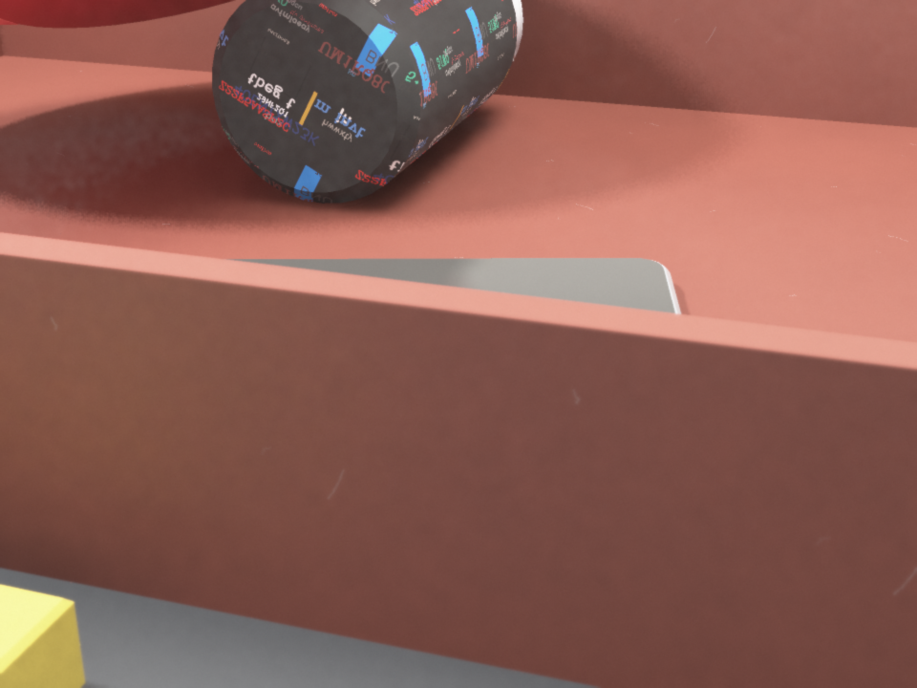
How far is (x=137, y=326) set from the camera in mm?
294

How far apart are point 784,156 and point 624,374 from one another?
343 millimetres

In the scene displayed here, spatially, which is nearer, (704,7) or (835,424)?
(835,424)

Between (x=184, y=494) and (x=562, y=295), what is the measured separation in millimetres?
164

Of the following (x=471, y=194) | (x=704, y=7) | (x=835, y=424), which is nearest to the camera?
(x=835, y=424)

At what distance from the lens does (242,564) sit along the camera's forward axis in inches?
12.17

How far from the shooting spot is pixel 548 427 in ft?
0.89

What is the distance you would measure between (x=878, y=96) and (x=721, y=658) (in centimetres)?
39.0

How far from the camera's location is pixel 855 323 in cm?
43.9

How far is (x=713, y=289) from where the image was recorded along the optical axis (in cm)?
46.4

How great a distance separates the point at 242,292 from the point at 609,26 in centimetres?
39.2

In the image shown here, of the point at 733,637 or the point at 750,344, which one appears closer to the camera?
the point at 750,344

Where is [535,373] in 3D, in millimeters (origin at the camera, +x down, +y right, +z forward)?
(5, 14, 269)

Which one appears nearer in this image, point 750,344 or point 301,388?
point 750,344

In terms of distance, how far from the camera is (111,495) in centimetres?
31.3

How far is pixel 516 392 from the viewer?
0.891 ft

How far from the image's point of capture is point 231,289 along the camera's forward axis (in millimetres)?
283

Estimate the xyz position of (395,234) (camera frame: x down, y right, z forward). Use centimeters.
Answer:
(-3.7, -2.1, 51.0)

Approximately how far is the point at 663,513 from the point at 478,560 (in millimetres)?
39

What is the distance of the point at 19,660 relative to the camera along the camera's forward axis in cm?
27.1

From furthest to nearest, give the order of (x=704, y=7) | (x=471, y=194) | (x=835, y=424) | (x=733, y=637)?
(x=704, y=7) → (x=471, y=194) → (x=733, y=637) → (x=835, y=424)

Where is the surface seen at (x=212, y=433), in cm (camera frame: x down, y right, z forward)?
(1.8, -4.8, 29.8)

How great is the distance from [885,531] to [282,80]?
0.32 m
